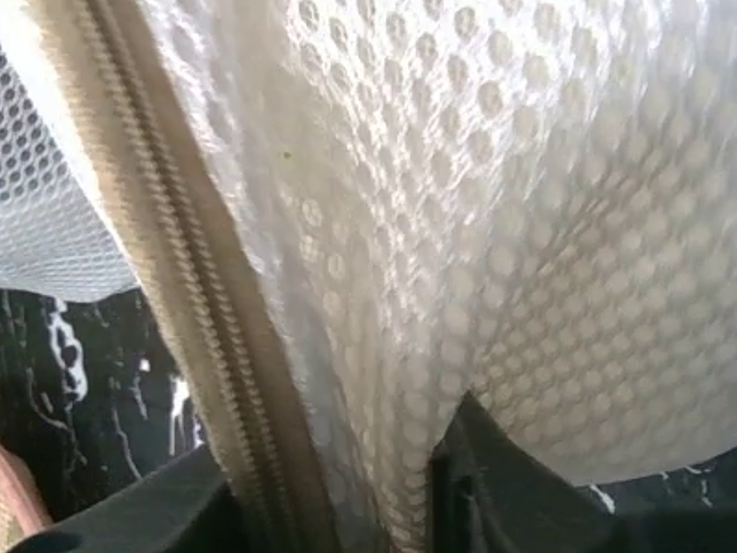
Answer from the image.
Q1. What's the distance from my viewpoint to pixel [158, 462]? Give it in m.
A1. 0.340 m

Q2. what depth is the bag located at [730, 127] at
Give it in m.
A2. 0.098 m

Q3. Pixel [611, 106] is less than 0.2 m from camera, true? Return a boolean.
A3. true

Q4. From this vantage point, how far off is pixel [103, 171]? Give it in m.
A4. 0.078 m

